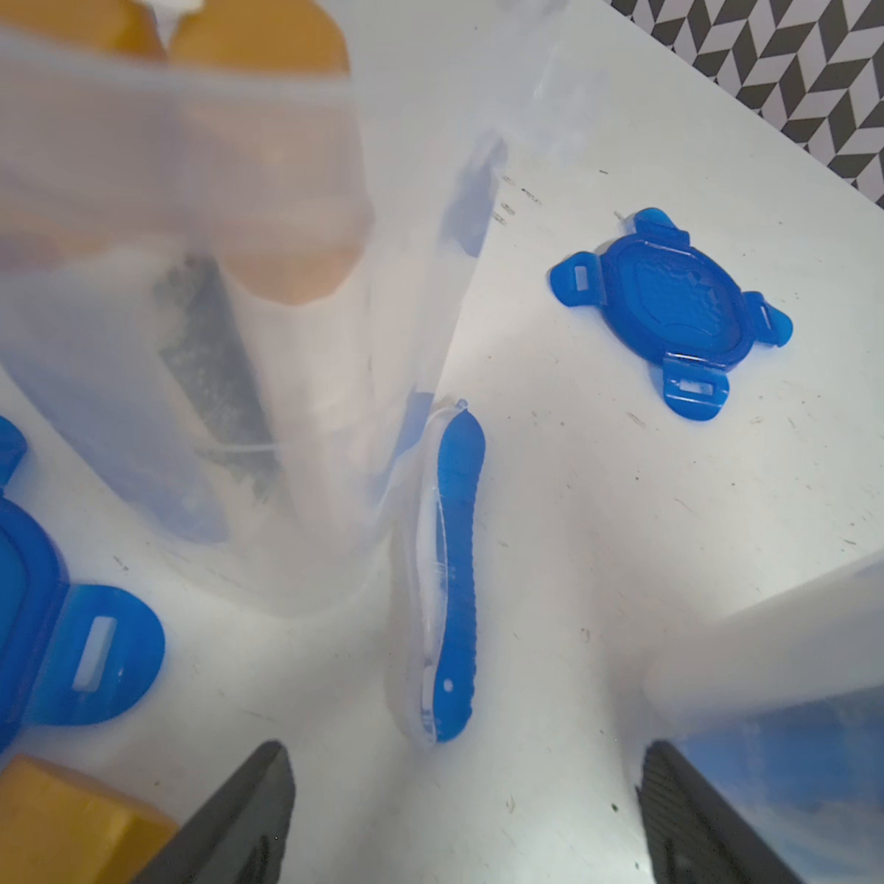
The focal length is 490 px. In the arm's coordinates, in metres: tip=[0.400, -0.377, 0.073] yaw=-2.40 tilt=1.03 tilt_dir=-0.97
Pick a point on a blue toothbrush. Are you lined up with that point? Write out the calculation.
Blue toothbrush: at (449, 575)
Where the gripper would land if lowered straight down: (405, 766)
Error right in the image ≈ 0.013 m
Error up in the image ≈ 0.051 m
Image right, in the arm's axes = (cos(yaw), sin(yaw)) = (cos(-2.40), sin(-2.40)) = (-0.737, -0.675)
Image up, in the arm's axes = (-sin(yaw), cos(yaw)) = (0.675, -0.737)
Move = error right × image right + error up × image up = 0.013 × (-0.737, -0.675) + 0.051 × (0.675, -0.737) = (0.025, -0.046) m
Goal = tip + move = (0.400, -0.377) + (0.025, -0.046) = (0.425, -0.423) m
Distance to move = √(0.025² + (-0.046)²) = 0.052 m
Lined up (within 0.02 m)? 0.052 ≥ 0.02, so no
